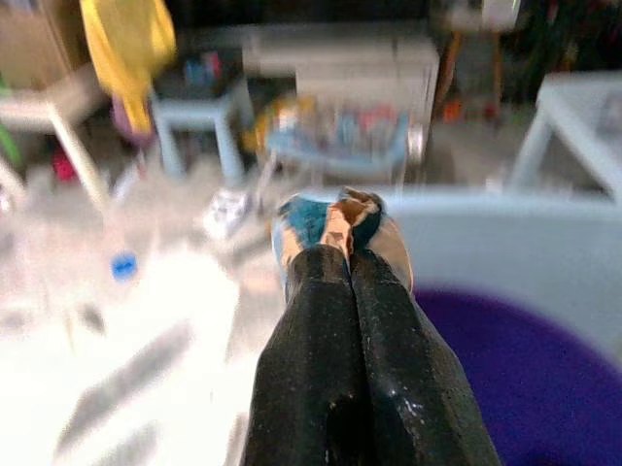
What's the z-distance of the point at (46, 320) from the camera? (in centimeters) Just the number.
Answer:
100.5
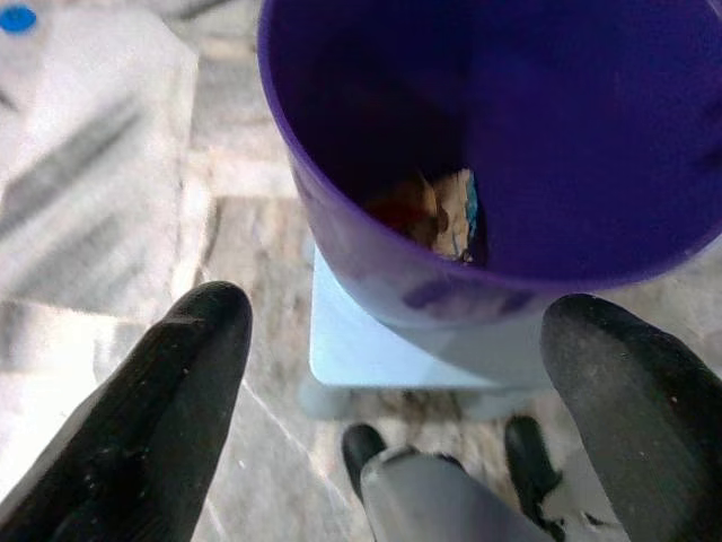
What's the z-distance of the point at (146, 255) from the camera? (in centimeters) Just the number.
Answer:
72.5
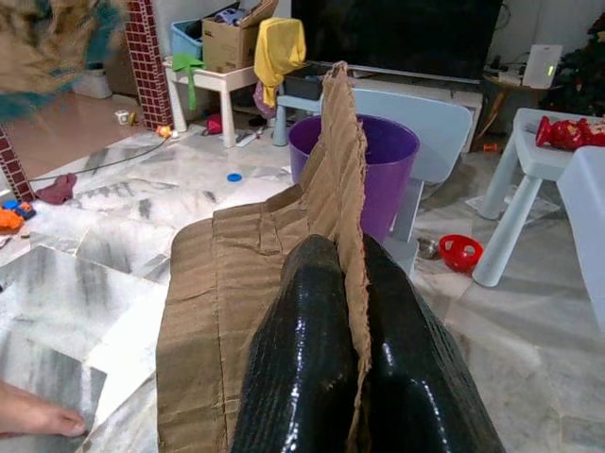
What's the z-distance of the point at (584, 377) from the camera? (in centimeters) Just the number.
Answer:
94.1
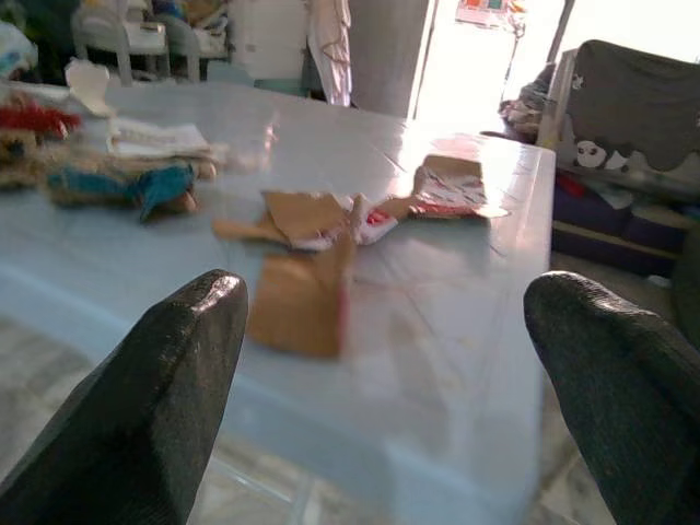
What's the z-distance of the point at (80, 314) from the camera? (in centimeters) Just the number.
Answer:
22.8
